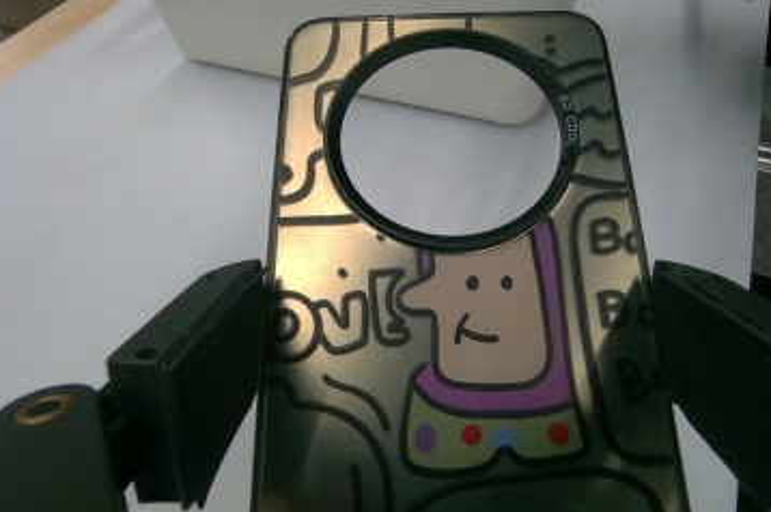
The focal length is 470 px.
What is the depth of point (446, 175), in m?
0.26
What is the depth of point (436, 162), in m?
0.27
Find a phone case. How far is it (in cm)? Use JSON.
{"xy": [464, 399], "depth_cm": 8.0}
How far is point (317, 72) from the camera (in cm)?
10.3
